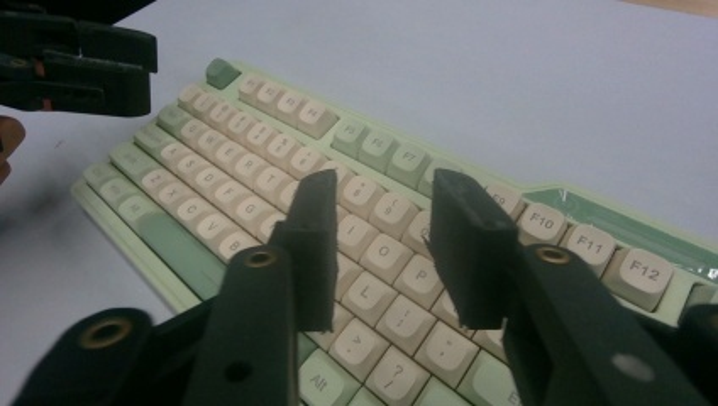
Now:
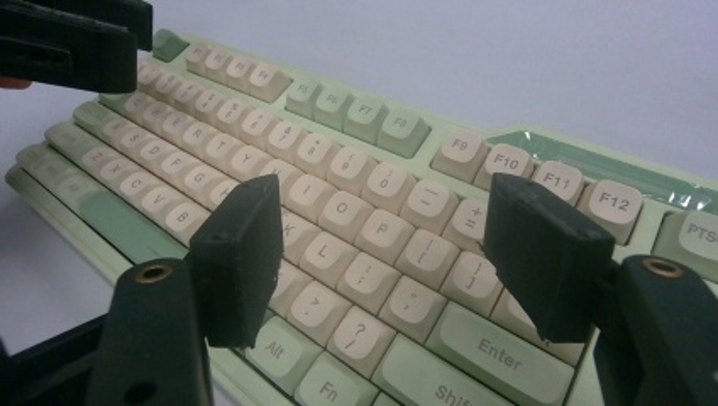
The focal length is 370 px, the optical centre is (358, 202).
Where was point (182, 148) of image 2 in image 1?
[234, 177]
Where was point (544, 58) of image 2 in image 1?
[580, 107]
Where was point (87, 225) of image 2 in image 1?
[145, 244]
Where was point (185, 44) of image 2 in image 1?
[237, 73]
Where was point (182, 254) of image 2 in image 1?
hidden
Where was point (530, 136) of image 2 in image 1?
[566, 195]
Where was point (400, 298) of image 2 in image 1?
[436, 344]
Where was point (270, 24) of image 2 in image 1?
[314, 53]
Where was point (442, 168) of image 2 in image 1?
hidden
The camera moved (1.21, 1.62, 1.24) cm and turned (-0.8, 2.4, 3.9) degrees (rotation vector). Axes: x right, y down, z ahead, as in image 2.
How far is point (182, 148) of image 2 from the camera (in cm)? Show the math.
In image 1: (234, 177)
Lens distortion: small
With the camera's turn undone = (234, 177) rotated by (0.8, -2.4, -3.9) degrees = (215, 181)
Disparity in x = 215 − 182 = 33 px
Pixels from centre = 215 − 358 = -143 px
Depth = (focal length × move right − pixels from centre × move ahead) / disparity = (370 × 1.21 − (-143) × 1.24) / 33 = (447.7 − (-177.32)) / 33 = 625.02 / 33 = 18.9 cm
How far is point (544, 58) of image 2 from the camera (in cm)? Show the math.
In image 1: (580, 107)
Lens distortion: small
With the camera's turn undone = (580, 107) rotated by (0.8, -2.4, -3.9) degrees = (553, 90)
Disparity in y = 90 − 58 = 32 px
Pixels from centre = 90 − 202 = -112 px
Depth = (focal length × move down − pixels from centre × move ahead) / disparity = (370 × 1.62 − (-112) × 1.24) / 32 = (599.4 − (-138.88)) / 32 = 738.28 / 32 = 23.1 cm
